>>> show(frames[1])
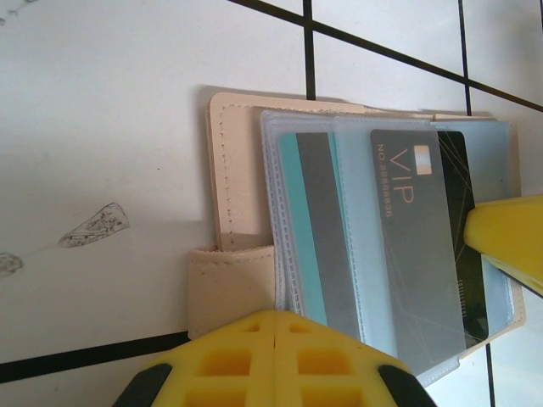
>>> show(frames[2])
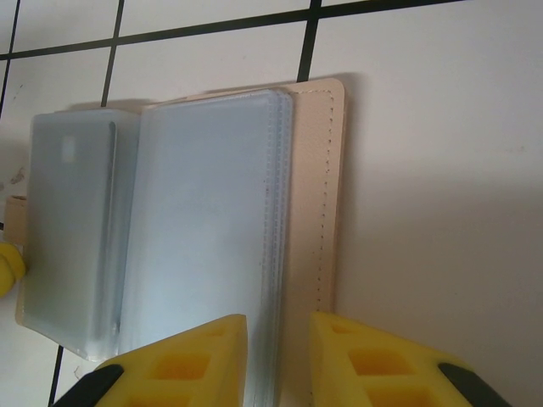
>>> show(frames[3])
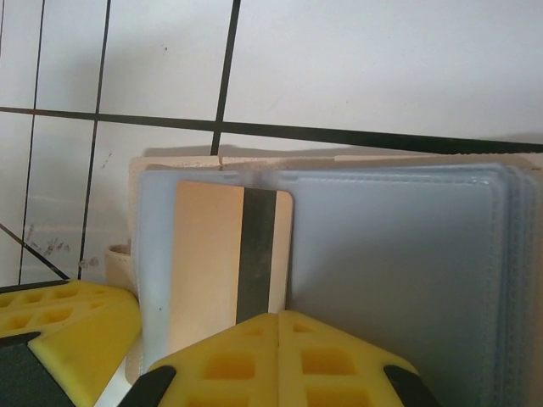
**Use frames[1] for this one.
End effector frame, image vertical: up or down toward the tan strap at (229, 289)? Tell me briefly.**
Up in the wrist-cam view.

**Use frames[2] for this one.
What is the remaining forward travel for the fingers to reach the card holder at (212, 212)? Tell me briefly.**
Something like 2.7 cm.

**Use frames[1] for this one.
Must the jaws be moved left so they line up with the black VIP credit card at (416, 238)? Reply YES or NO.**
NO

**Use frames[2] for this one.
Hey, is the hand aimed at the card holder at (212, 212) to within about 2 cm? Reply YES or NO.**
NO

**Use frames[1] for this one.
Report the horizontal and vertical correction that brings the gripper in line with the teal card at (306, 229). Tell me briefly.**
Approximately 0.9 cm to the right and 2.4 cm up.

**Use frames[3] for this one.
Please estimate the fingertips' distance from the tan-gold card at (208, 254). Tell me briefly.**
Estimated at 3.5 cm.

